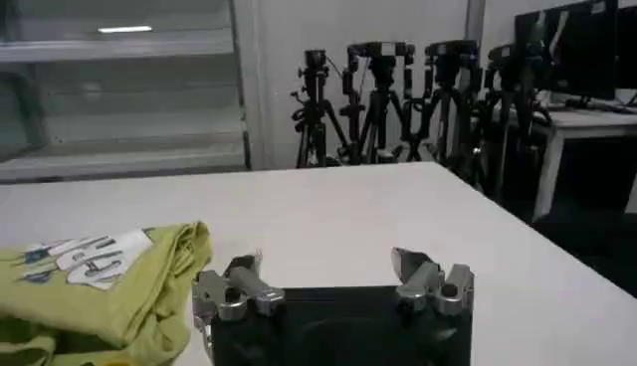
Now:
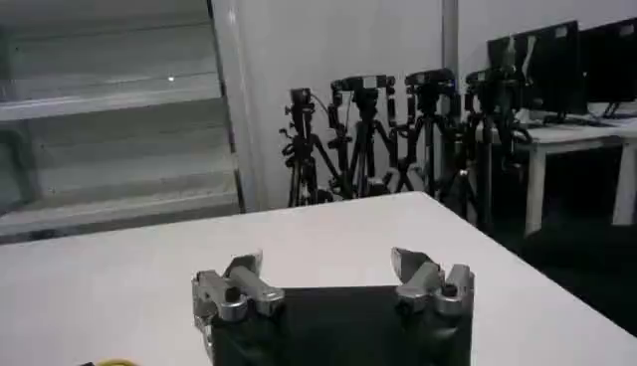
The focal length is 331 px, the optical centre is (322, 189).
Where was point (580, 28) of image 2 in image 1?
[621, 5]
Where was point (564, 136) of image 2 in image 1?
[586, 121]
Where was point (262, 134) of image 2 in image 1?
[272, 96]
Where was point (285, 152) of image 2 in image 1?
[295, 117]
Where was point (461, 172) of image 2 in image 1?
[475, 150]
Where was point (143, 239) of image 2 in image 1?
[148, 190]
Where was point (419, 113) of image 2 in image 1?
[436, 87]
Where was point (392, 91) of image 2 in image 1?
[411, 61]
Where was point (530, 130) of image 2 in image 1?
[550, 113]
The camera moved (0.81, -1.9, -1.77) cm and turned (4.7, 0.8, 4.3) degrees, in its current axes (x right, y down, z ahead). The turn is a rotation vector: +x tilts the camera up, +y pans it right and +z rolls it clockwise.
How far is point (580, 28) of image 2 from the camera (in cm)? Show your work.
Match in image 1: (621, 5)
Lens distortion: small
Without the rotation = (621, 5) rotated by (-4.7, -0.8, -4.3) degrees = (587, 21)
Disparity in x = 587 - 580 = 7 px, too small to triangulate
Depth ≈ 178.3 cm
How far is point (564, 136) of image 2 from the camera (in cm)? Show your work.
Match in image 1: (586, 121)
Lens distortion: small
Without the rotation = (586, 121) rotated by (-4.7, -0.8, -4.3) degrees = (570, 131)
Disparity in x = 570 - 564 = 6 px, too small to triangulate
Depth ≈ 129.1 cm
